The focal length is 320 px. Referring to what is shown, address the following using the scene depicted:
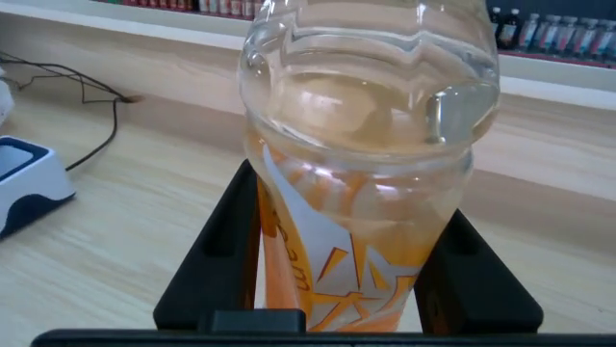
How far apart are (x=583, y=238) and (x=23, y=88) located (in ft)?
3.403

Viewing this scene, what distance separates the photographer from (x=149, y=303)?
0.904 feet

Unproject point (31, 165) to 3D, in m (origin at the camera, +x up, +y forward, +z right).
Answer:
(0.007, 0.351, -0.310)

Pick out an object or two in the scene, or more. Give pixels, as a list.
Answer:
- bottle [366, 193]

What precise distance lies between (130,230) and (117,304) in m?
0.096

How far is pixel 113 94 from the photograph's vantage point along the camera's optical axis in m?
0.694

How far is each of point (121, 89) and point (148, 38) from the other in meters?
0.158

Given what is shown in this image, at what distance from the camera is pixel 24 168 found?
0.346 m

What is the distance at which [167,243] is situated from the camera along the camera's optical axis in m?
0.336

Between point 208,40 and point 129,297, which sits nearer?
point 129,297

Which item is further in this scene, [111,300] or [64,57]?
[64,57]

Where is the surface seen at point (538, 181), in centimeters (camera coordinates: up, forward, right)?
(-1.4, 43.4, 30.9)

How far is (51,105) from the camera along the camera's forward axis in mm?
631

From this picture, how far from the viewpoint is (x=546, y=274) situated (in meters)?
0.326

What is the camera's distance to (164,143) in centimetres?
53.1

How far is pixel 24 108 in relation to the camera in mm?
614

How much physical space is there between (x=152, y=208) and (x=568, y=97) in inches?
18.28

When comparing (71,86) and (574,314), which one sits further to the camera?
(71,86)
